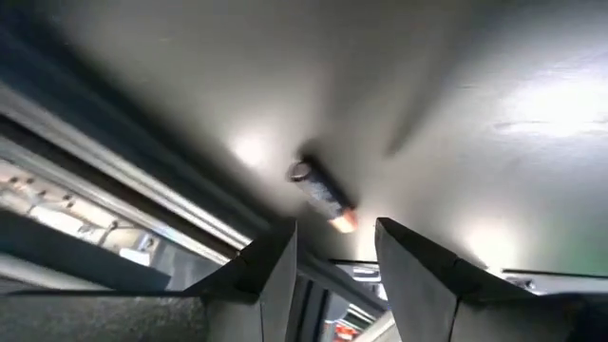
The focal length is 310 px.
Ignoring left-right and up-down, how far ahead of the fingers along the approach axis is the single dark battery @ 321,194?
Approx. 1.0 cm.

